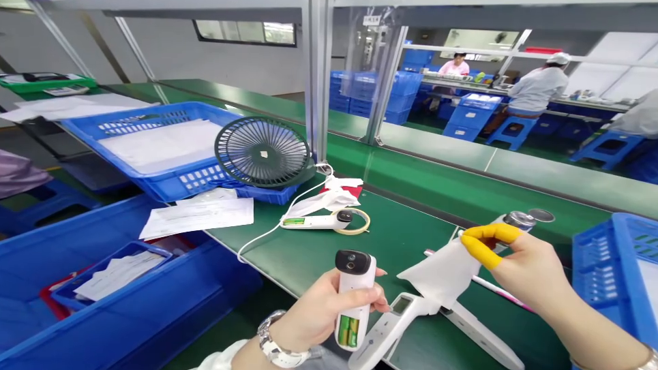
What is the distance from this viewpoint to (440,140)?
1.009 metres

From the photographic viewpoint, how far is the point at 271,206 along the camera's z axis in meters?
0.502

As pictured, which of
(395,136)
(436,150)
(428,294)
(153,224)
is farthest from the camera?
(395,136)

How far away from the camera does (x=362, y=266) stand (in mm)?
192

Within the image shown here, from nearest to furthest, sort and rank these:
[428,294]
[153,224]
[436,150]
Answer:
[428,294] → [153,224] → [436,150]

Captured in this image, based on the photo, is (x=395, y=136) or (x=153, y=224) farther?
(x=395, y=136)

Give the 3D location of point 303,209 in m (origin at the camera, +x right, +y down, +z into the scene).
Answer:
(-0.060, 0.077, 0.498)

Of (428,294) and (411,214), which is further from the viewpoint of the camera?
(411,214)

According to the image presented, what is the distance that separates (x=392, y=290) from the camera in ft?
1.061

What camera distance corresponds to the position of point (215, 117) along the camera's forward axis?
910 mm

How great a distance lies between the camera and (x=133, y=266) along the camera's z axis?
774 mm

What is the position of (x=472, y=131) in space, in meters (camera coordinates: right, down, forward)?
(1.831, -0.894, 2.679)

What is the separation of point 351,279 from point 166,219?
1.511ft

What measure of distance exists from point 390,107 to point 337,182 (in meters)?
2.504

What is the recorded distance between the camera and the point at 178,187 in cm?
50.9

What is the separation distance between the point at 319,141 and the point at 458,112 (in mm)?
2812

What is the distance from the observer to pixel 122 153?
0.679 m

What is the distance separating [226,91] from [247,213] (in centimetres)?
411.5

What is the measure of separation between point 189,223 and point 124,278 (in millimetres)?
566

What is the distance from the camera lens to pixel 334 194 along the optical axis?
501 millimetres

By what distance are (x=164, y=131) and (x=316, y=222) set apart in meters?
0.794

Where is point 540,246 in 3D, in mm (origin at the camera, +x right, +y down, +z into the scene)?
(203, 77, 188)
